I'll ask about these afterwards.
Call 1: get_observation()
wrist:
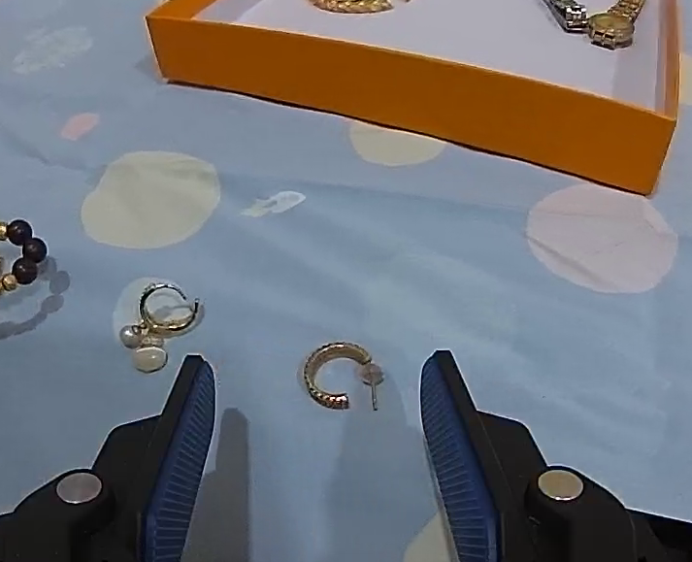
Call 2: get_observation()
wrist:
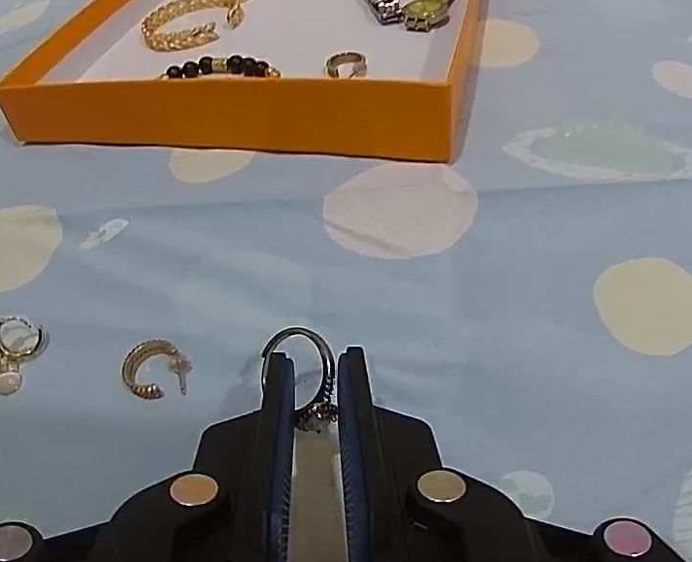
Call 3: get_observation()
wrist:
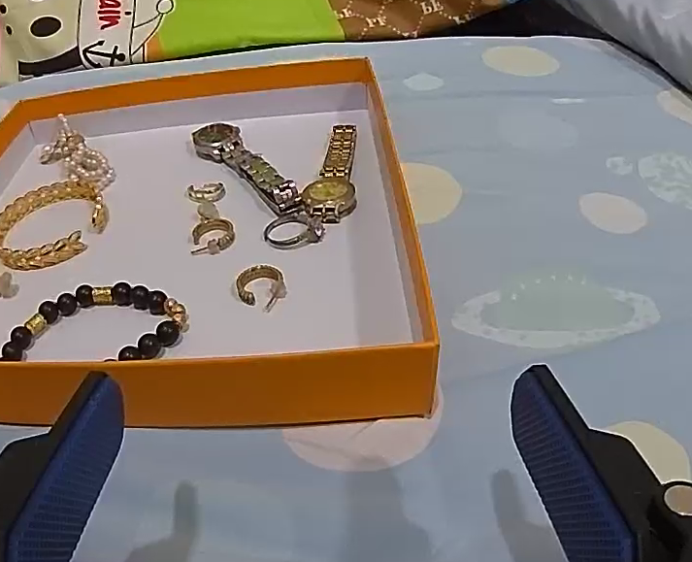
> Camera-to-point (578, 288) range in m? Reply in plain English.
Approximately 0.21 m.
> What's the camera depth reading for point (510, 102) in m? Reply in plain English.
Depth: 0.32 m.
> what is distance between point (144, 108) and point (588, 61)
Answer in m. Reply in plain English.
It comes to 0.29 m.
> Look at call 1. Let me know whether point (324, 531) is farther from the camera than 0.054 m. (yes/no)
Yes.
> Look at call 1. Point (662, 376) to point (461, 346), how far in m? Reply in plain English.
About 0.06 m.
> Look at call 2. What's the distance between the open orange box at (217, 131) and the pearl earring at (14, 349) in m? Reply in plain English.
Around 0.11 m.
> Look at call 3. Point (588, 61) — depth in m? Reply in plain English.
The depth is 0.36 m.
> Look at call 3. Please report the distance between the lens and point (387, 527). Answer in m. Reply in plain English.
Depth: 0.15 m.
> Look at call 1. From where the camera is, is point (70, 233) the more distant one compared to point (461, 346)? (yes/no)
Yes.
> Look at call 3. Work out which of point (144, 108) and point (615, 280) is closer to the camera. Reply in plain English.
The nearer one is point (615, 280).
